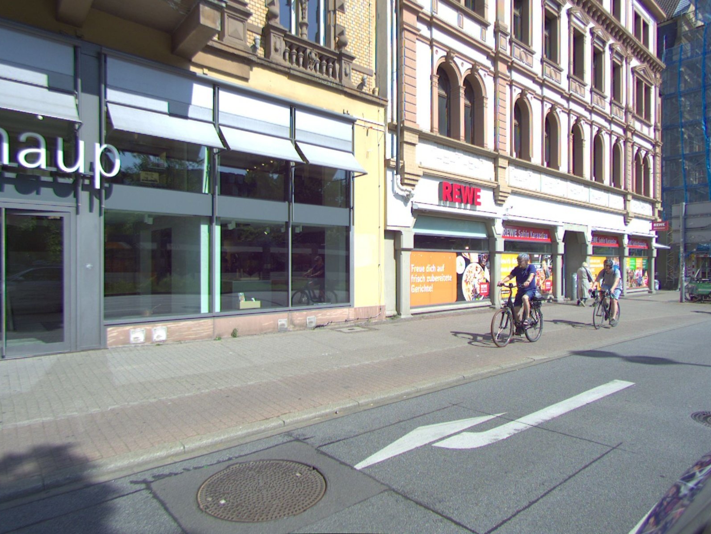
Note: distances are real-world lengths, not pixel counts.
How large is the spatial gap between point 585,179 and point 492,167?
23.2 ft

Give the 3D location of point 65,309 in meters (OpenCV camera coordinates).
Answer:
(-4.52, 0.64, 6.67)

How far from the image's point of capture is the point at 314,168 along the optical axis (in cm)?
1046

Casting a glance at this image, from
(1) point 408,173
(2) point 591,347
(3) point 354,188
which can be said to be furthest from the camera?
(1) point 408,173

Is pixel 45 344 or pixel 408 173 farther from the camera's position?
pixel 408 173

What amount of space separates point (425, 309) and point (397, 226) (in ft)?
8.58

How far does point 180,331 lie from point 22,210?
3041mm

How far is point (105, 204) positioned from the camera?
7.01 metres

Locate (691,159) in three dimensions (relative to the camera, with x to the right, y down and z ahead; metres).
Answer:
(21.60, -6.64, 29.28)

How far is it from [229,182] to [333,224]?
132 inches

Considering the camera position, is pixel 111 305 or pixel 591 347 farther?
pixel 111 305

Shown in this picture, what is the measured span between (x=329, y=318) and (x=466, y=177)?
21.5 feet

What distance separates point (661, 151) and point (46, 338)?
30511 mm

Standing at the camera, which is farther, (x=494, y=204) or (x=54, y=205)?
(x=494, y=204)

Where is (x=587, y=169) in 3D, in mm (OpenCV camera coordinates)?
(10155, -4100, 19782)

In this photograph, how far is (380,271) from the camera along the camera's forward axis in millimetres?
11424

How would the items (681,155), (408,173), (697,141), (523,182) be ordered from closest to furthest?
(408,173) < (523,182) < (681,155) < (697,141)

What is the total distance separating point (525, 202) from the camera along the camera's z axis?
53.7ft

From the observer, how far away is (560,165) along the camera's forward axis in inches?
713

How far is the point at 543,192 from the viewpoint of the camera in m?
17.0

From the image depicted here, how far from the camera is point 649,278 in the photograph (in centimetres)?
2623

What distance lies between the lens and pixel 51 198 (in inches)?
258

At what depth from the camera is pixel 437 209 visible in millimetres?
12867
